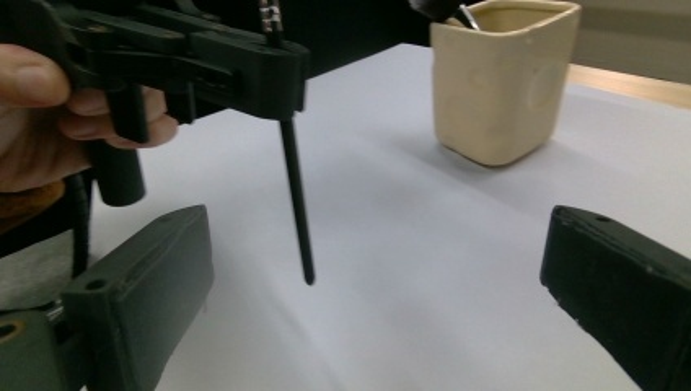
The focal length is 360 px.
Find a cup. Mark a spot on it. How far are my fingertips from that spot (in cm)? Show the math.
Where the fingertips would meet: pixel (372, 215), depth ≈ 11.2 cm
Cup: pixel (499, 67), depth ≈ 23.4 cm
Forward = object depth − fingertip depth = 23.4 − 11.2 = 12.2 cm
Right of the fingertips ≈ 9.4 cm
Down from the fingertips ≈ -9.1 cm
Distance = √(forward² + right² + down²) = √(12.2² + 9.4² + (-9.1)²) = 17.9 cm
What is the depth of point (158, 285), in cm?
6.7
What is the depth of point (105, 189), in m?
0.196
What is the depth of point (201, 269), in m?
0.083
